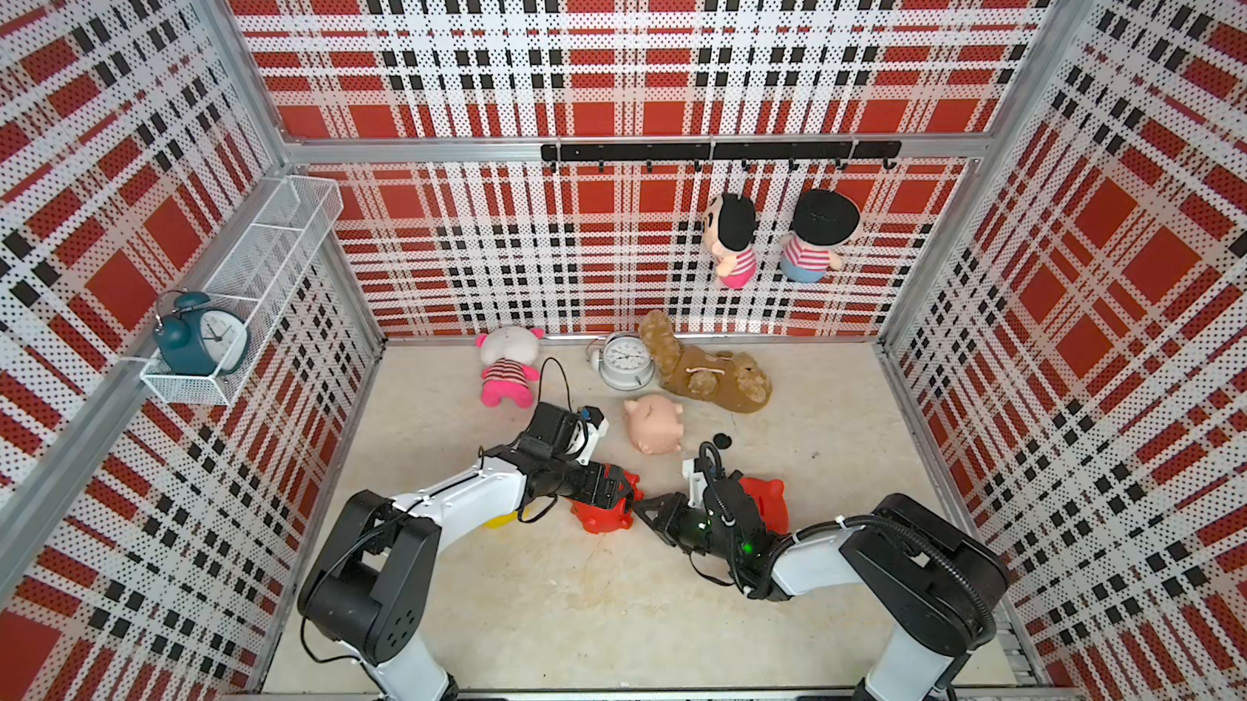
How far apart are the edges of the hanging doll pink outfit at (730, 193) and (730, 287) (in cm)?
16.6
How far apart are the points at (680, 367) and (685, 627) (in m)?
0.470
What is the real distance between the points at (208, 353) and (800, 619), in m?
0.894
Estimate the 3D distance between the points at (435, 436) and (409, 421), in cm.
8.0
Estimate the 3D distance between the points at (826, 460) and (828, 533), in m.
0.470
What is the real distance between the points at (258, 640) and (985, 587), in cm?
100.0
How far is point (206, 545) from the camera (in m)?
0.757
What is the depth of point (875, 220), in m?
1.056
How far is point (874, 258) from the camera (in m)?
1.122
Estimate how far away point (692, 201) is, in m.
1.023
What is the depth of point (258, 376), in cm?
87.1
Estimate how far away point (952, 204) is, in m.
1.002
